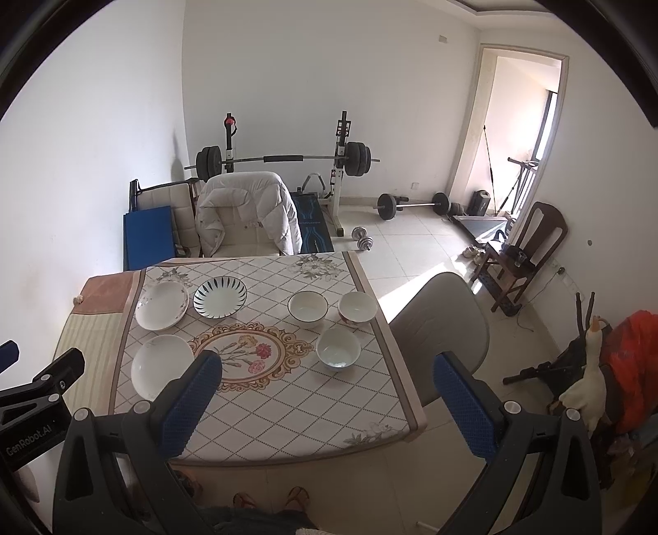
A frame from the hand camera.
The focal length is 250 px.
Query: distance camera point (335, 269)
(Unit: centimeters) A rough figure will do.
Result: 88 cm
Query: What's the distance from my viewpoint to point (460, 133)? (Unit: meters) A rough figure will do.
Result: 2.18 m
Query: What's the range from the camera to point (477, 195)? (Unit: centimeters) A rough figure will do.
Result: 261 cm
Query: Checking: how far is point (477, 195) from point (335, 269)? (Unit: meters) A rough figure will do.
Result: 2.70 m
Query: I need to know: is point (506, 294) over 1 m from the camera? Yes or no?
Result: Yes
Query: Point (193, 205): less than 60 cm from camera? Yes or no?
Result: No
